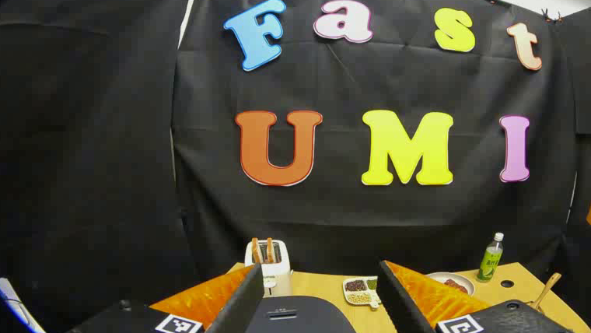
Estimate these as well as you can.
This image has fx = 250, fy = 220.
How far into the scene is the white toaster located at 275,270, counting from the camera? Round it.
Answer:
53 cm
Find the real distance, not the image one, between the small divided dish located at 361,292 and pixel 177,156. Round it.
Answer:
83 cm
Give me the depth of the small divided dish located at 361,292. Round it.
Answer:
62 cm
